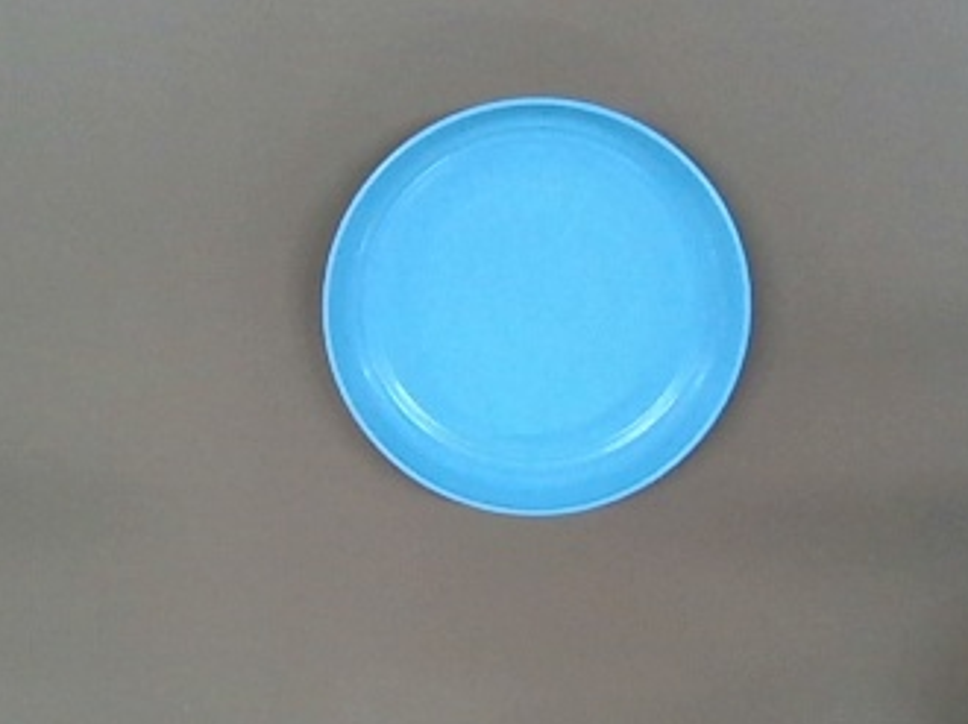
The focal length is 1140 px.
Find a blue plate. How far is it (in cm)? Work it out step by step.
Position in the image: (535, 285)
Edge pixels: (324, 307), (749, 307)
Span in pixels = 749 - 324 = 425 px
Physical span ~ 20.0 cm
Distance = focal length * physical span / span in pixels = 1140 * 20.0 / 425 = 53.6 cm
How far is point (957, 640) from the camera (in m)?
0.609
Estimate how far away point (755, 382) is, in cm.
56.4
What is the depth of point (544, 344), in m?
0.550
